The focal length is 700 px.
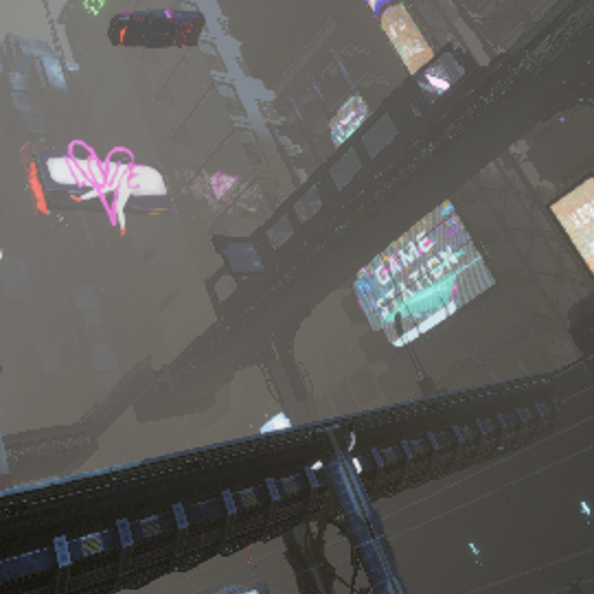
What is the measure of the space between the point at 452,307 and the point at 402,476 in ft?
78.7

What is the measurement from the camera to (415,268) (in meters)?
45.6

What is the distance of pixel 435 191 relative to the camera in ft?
119

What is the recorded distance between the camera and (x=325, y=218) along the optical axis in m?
37.7

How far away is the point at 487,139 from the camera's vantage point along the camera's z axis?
33.2 meters

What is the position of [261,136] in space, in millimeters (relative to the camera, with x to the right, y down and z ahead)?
(-3453, -16035, 67504)

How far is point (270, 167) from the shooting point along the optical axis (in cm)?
6568

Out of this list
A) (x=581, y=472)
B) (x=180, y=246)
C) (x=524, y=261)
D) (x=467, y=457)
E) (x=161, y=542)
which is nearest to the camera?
(x=161, y=542)

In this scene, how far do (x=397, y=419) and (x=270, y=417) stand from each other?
42.8 m

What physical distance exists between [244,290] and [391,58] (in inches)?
926

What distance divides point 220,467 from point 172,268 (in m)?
58.8

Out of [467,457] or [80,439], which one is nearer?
[467,457]

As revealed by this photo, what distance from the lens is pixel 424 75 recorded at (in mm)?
34578

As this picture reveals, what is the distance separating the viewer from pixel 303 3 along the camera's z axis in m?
52.2

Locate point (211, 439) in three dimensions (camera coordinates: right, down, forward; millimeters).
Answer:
(-8441, 13525, 70740)

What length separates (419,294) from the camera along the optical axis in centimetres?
4543

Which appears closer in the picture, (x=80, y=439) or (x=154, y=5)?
(x=80, y=439)

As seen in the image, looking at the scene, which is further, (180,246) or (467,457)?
(180,246)

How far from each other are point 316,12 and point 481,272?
82.1 ft

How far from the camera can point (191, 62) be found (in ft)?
234

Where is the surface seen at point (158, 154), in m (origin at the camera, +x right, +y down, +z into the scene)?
(-15.07, -15.90, 75.02)

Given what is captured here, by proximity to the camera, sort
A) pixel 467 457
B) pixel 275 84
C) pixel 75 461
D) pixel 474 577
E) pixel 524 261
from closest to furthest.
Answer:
pixel 467 457
pixel 474 577
pixel 524 261
pixel 75 461
pixel 275 84

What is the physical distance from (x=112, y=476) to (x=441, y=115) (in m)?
23.5
